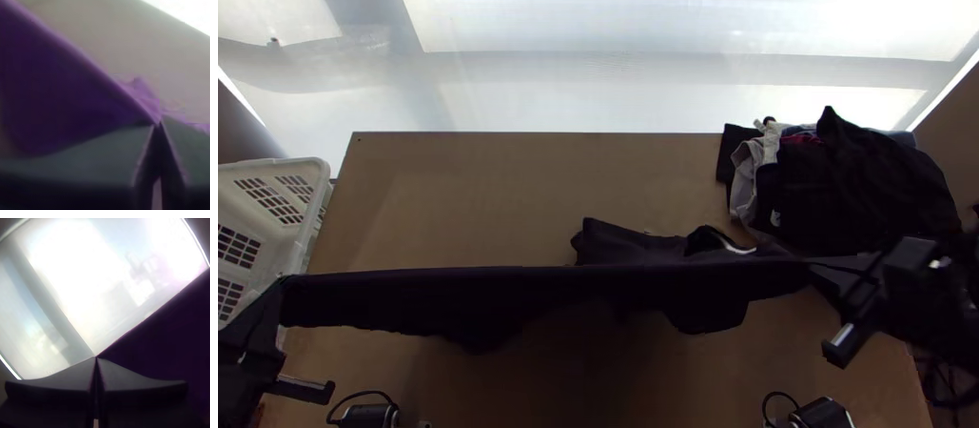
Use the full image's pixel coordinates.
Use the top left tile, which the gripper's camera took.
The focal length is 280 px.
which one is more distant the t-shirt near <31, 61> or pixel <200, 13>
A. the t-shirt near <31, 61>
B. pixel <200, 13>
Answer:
B.
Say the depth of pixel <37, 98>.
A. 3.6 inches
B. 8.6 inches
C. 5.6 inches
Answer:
C.
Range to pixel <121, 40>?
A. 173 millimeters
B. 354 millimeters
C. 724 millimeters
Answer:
C.
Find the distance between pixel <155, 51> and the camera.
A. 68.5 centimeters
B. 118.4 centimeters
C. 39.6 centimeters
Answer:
A.
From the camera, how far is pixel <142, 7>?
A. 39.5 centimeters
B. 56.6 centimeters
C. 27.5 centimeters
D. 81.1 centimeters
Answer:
D.
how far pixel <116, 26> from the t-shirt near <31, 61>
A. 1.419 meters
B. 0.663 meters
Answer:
B.
